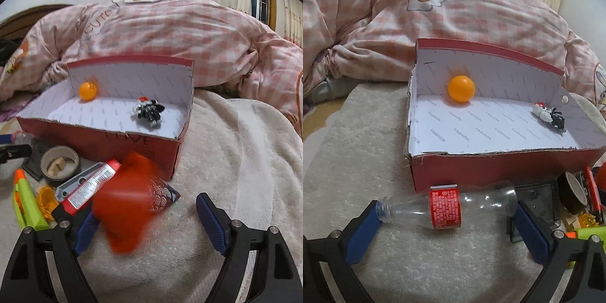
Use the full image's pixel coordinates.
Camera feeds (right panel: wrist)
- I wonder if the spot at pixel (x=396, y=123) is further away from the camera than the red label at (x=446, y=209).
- Yep.
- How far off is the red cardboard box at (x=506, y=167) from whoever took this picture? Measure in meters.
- 0.116 meters.
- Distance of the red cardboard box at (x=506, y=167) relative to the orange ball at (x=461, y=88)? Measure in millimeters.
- About 131 millimeters.
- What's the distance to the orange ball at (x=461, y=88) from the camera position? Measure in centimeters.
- Close to 19.8 centimeters.
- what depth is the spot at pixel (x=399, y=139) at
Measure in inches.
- Roughly 6.2 inches.
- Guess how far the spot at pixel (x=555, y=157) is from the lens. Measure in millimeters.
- The camera is 122 millimeters from the spot at pixel (x=555, y=157).
